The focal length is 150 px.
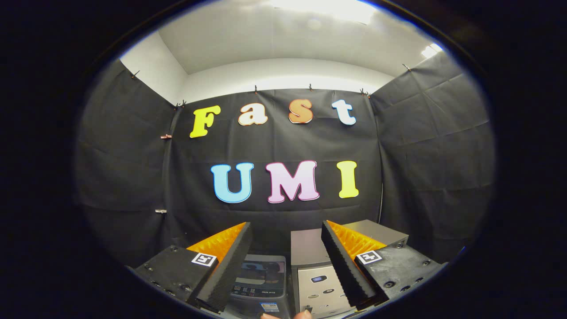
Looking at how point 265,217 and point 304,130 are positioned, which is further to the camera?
point 304,130

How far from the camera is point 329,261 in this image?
0.31 metres

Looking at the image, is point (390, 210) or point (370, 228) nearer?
point (370, 228)

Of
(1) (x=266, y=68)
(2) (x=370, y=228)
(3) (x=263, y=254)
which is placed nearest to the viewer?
(2) (x=370, y=228)

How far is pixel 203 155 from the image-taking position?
100.2 centimetres

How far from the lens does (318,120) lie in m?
1.13

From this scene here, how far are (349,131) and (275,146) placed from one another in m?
0.63

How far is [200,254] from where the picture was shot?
64 mm

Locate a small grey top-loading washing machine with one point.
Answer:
(260, 281)

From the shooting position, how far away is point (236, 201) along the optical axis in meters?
0.93

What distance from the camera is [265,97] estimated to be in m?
1.17

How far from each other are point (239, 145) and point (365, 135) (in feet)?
3.42

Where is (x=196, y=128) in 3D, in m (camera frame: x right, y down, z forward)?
(-0.799, -0.376, 1.058)

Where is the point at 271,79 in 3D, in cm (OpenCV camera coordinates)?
(-21.9, -135.8, 164.8)

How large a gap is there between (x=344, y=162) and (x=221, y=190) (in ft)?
3.08

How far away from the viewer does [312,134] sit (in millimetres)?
1094

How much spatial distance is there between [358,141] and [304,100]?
0.63 meters

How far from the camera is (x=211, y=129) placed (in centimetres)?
106.1
